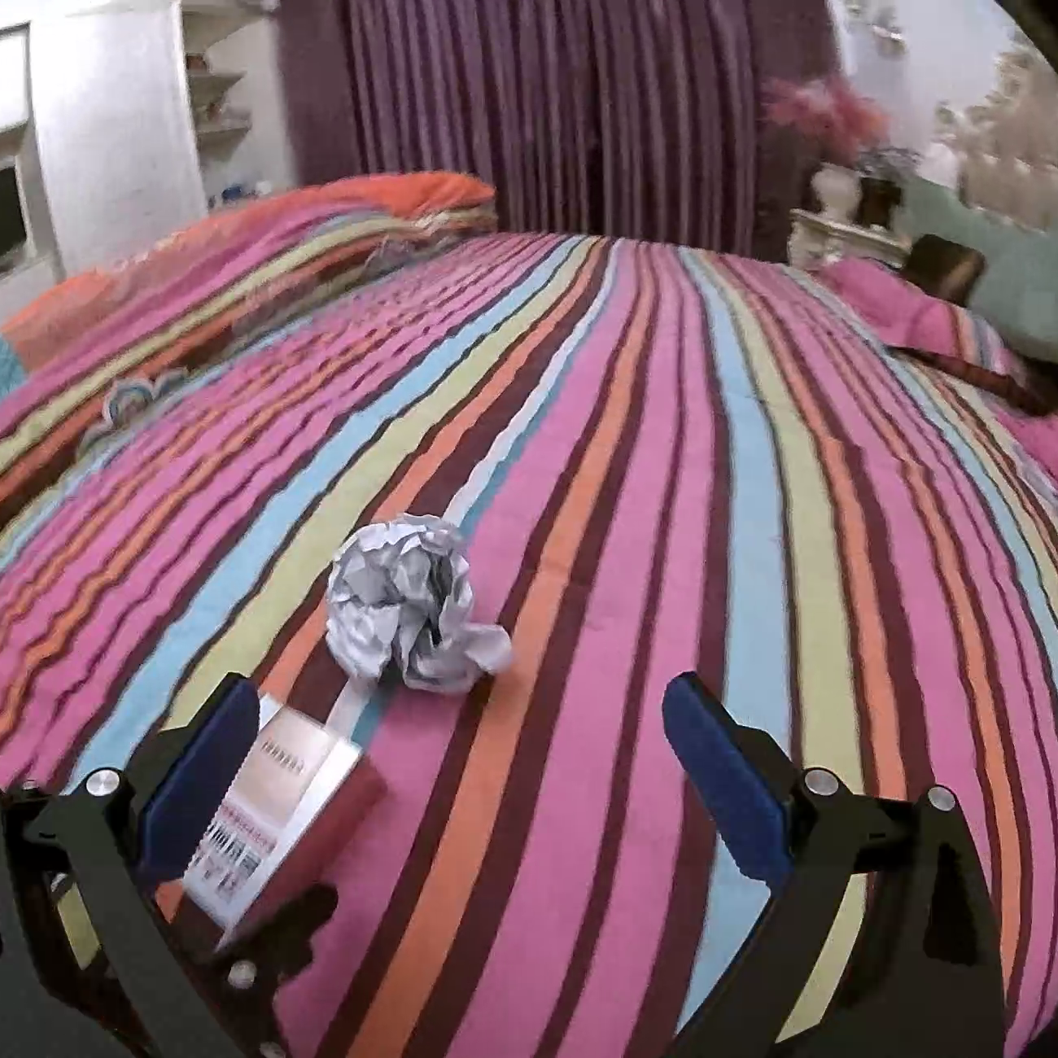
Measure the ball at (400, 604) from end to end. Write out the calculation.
True span ≈ 7.4 cm
Endpoints: (363, 527), (443, 694)
Apparent span = √((443 - 363)² + (694 - 527)²) = 185 px
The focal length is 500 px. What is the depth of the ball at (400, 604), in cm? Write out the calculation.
Distance from the camera = focal length × true span / apparent span = 500 × 7.4 / 185 = 20.0 cm
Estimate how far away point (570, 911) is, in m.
0.13
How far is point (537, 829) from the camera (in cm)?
15.3
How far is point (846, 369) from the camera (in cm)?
42.0
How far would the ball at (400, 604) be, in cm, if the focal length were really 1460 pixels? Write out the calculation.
Distance from the camera = focal length × true span / apparent span = 1460 × 7.4 / 185 = 58.4 cm
